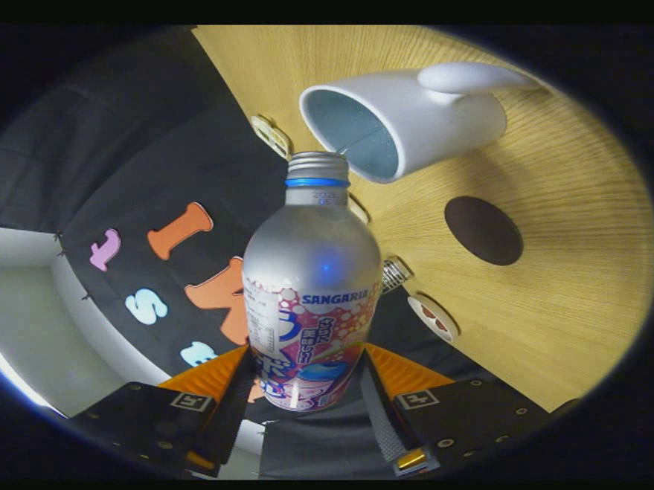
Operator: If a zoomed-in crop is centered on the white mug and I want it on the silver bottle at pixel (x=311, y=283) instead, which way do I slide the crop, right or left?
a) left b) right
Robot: a) left
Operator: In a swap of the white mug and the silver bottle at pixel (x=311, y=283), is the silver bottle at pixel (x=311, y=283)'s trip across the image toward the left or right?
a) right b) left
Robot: a) right
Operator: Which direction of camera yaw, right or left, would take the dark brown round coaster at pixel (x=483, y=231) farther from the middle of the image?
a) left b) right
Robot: a) left
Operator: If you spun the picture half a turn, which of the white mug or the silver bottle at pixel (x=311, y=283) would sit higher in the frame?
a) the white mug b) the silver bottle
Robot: b) the silver bottle
